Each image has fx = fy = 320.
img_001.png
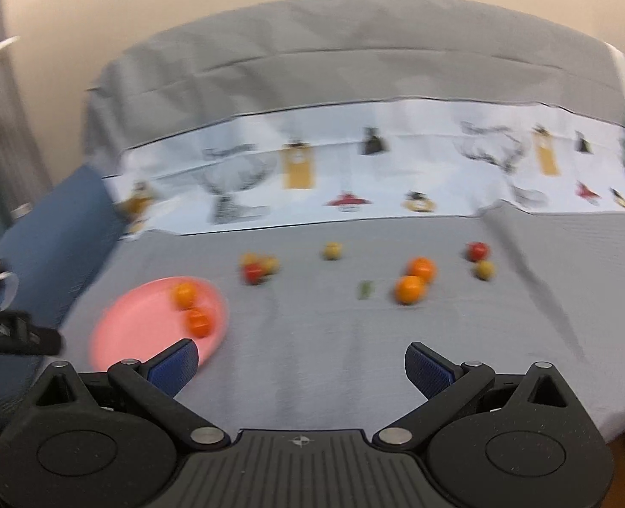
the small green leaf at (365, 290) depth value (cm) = 43.1
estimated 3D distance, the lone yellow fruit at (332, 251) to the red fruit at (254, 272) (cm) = 12.1
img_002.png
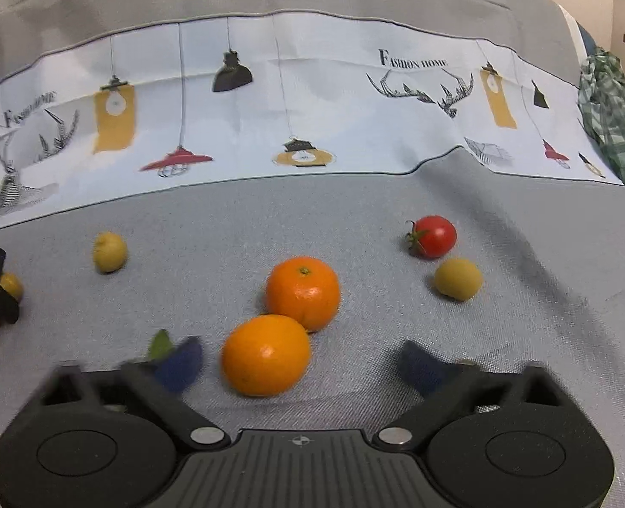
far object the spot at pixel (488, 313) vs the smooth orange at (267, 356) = spot at pixel (488, 313)
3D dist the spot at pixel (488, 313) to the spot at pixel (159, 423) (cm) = 18.1
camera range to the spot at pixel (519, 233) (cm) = 21.9
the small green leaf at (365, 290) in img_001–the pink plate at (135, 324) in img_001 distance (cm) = 33.5
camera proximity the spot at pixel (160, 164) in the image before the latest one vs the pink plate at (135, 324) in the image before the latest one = pink plate at (135, 324) in the image before the latest one
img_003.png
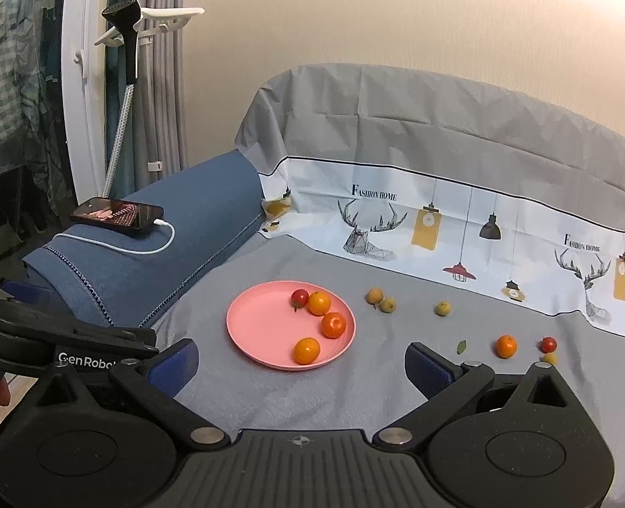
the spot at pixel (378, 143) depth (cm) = 76.2
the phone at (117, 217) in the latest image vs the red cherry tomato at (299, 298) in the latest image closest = phone
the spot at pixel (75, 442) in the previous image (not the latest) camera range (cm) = 4.2
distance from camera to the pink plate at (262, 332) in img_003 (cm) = 48.0
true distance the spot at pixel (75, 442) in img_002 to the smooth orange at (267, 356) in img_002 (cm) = 8.3
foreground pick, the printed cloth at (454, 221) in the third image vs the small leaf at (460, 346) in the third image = small leaf
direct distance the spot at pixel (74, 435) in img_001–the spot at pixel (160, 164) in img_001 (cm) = 74.2
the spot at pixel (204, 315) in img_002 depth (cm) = 16.5
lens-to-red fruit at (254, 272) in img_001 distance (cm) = 46.3
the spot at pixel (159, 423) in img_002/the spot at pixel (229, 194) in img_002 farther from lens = spot at pixel (229, 194) in img_002
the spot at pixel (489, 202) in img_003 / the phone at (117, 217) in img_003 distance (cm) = 80.4
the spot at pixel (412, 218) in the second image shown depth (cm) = 24.7
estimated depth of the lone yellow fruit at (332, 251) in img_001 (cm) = 48.6
